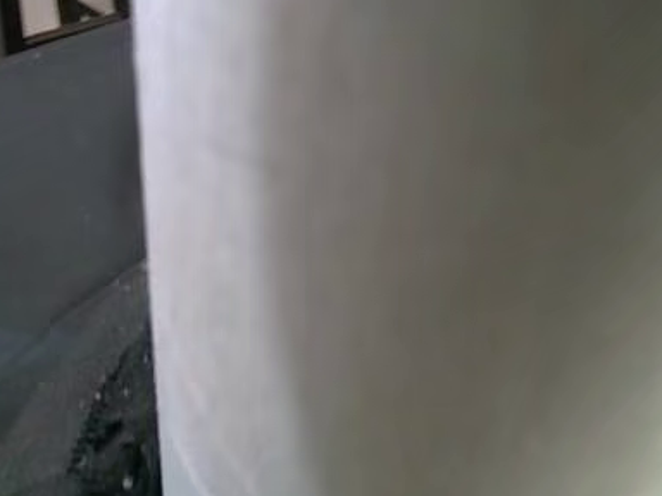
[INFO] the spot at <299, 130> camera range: 44 mm.
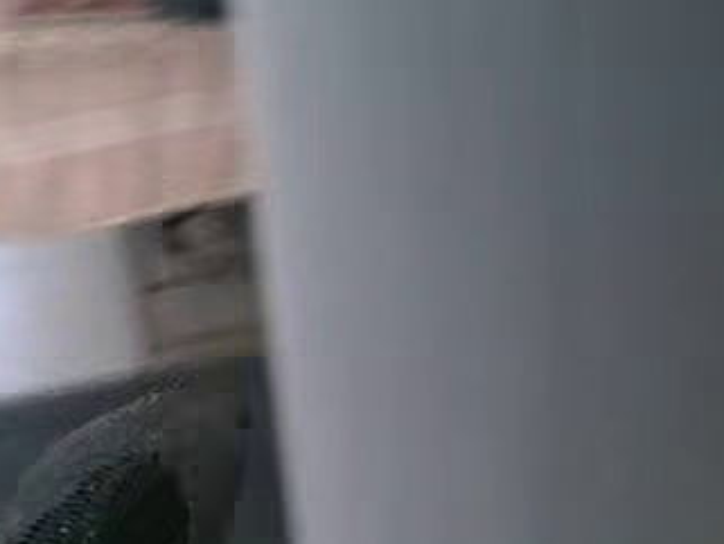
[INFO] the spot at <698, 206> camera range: 38 mm.
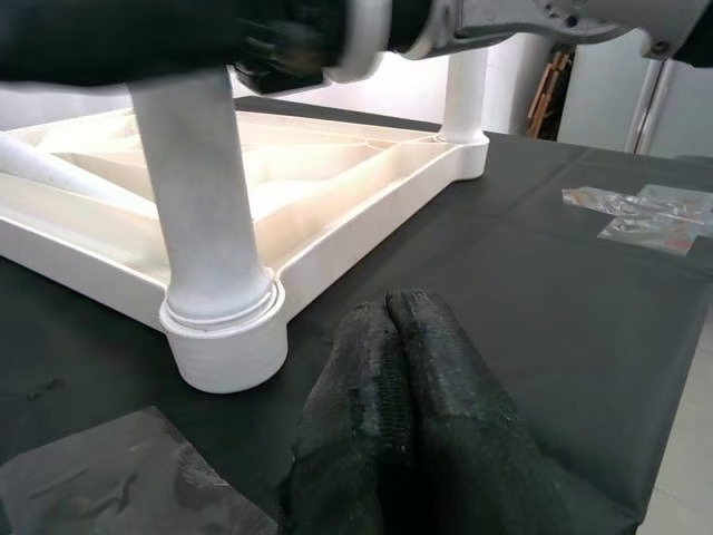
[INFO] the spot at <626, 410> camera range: 208 mm.
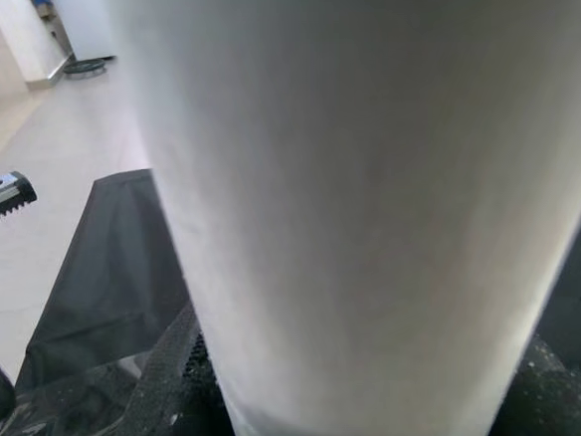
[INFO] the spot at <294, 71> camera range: 38 mm.
